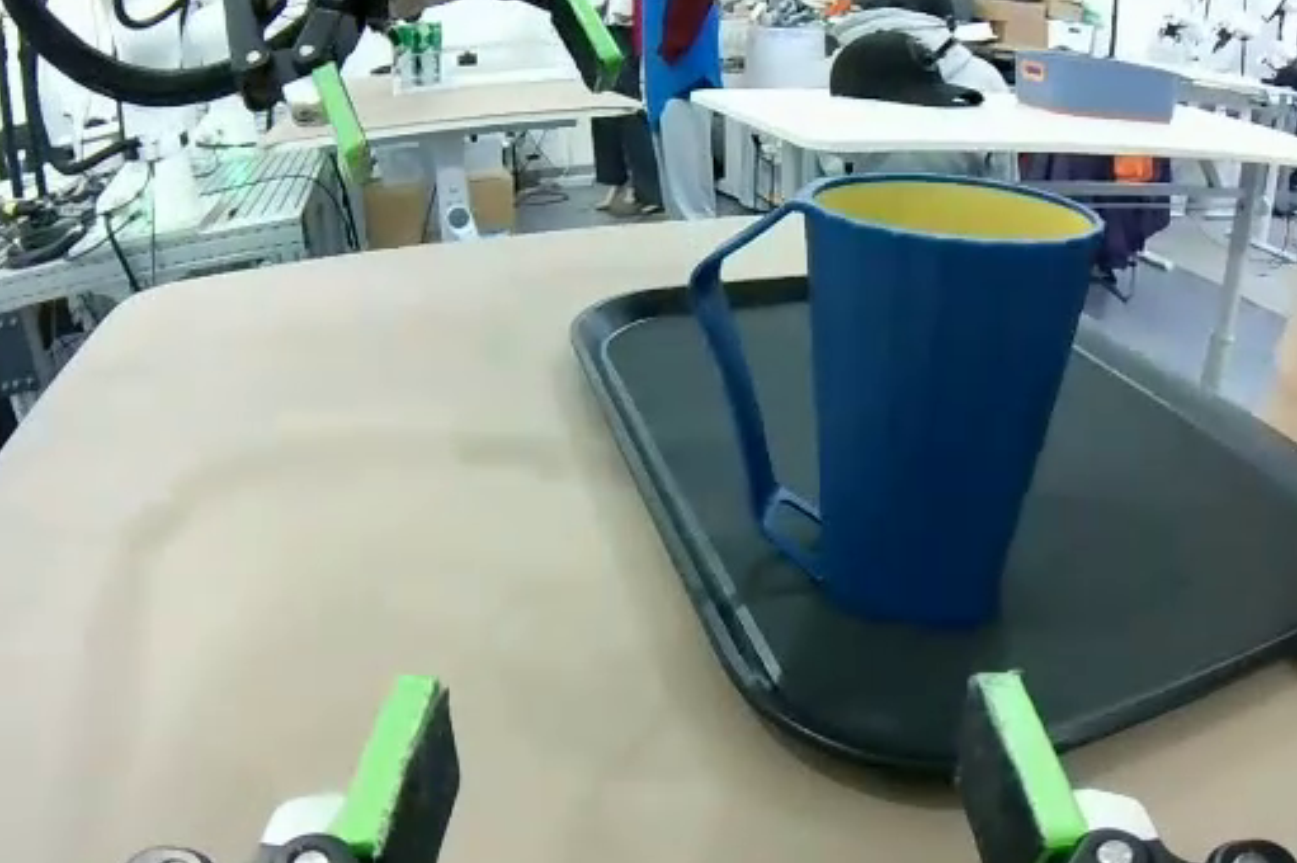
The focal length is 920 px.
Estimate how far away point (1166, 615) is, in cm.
26.2
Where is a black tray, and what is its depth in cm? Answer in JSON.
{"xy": [1189, 552], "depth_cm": 29.2}
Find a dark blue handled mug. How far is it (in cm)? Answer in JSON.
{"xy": [945, 283], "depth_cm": 20.1}
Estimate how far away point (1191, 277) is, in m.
3.52
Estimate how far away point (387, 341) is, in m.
0.47
